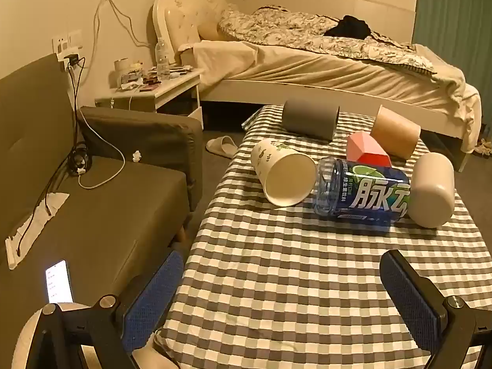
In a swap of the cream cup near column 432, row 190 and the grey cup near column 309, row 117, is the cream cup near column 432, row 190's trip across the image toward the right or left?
left

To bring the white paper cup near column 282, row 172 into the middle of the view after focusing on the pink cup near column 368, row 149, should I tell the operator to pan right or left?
left

